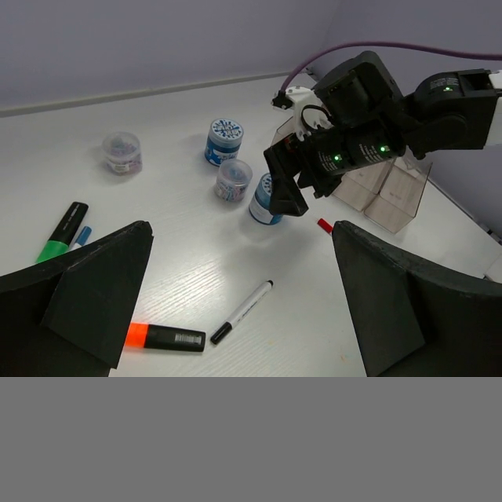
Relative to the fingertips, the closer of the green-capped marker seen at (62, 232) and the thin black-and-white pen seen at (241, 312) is the thin black-and-white pen.
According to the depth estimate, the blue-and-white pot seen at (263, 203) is 50.0 cm from the camera.
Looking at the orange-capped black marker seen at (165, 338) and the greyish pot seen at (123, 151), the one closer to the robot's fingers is the orange-capped black marker.
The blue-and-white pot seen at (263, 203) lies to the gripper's right.
